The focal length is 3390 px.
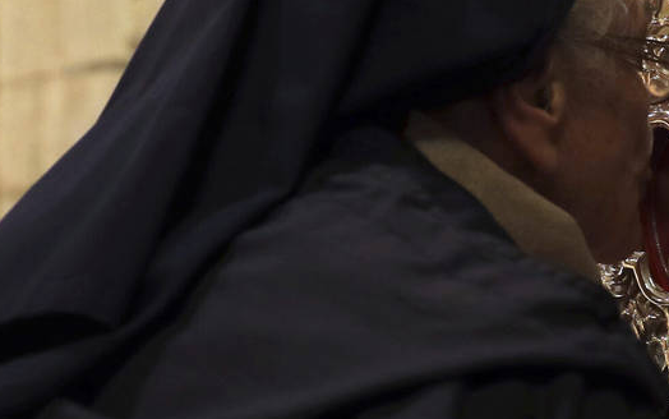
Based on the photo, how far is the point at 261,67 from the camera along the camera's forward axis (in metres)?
2.35

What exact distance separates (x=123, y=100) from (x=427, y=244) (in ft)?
1.10

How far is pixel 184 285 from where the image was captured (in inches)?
87.4

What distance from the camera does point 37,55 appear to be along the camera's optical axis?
9.19m

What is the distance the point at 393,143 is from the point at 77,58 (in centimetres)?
608

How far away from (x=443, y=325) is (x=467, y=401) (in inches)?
2.4

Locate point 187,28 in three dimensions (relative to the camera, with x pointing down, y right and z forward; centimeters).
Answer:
(-13, -10, 241)

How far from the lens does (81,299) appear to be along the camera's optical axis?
2.16 meters

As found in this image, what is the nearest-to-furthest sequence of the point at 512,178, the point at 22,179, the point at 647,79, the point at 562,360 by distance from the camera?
1. the point at 562,360
2. the point at 512,178
3. the point at 647,79
4. the point at 22,179

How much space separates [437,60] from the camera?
7.68 feet

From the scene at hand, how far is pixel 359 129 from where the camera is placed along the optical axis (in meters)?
2.35

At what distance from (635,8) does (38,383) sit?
815 mm

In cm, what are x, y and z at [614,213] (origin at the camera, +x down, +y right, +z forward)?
(0, 24, 285)

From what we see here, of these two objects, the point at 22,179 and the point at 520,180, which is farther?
the point at 22,179

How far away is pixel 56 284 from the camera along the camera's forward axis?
218cm

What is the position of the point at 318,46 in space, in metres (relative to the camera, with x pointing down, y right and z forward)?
(-0.11, -0.01, 2.31)

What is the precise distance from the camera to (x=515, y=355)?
208 cm

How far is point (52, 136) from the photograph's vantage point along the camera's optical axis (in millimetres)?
8706

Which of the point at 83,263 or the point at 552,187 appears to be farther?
the point at 552,187

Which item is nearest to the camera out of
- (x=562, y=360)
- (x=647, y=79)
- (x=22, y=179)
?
(x=562, y=360)

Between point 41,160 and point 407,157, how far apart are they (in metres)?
6.57

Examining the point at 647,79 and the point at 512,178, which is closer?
the point at 512,178

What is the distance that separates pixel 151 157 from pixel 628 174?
663 millimetres
